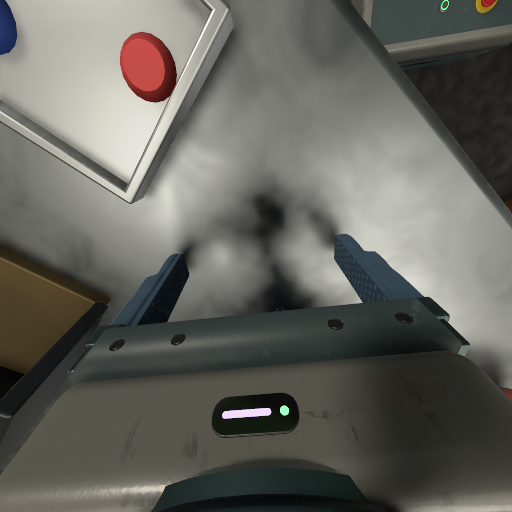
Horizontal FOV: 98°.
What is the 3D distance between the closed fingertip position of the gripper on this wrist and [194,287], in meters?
0.065

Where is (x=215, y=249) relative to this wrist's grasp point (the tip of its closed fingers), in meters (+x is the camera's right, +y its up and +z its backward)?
(-0.034, 0.005, -0.006)

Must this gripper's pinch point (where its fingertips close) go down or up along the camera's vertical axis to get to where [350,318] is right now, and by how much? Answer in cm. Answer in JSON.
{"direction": "down", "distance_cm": 2.0}

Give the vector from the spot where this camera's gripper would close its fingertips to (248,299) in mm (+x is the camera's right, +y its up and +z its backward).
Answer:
(-9, -38, -29)

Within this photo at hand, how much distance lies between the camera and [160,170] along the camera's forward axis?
14.2 centimetres

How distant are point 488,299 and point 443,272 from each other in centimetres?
5.9

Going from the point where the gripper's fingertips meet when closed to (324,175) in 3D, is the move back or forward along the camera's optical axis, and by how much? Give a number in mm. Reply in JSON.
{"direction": "back", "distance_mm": 19}

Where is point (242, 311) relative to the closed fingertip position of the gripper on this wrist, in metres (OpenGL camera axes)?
(-0.014, -0.051, -0.035)

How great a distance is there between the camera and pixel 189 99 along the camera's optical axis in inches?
4.56

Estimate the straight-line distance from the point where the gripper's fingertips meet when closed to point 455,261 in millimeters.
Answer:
158

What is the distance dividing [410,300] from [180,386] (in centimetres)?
7.5

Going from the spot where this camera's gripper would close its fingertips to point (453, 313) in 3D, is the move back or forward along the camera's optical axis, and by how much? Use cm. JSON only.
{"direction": "forward", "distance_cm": 3.7}

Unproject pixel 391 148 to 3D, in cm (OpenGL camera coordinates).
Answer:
(8.5, 6.7, -13.7)

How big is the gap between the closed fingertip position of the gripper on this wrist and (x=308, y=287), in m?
0.055

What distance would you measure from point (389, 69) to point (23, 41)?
0.187 meters

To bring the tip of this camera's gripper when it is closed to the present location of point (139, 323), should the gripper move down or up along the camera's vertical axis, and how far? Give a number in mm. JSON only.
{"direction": "down", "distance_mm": 31}

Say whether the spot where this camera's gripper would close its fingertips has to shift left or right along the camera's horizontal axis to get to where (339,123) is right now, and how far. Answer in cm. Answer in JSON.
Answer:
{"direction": "right", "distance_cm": 4.8}

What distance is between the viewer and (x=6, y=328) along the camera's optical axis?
0.189m

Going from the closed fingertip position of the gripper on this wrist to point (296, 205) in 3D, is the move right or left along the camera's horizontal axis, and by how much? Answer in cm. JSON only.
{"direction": "right", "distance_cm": 2.6}

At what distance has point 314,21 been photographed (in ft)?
0.361
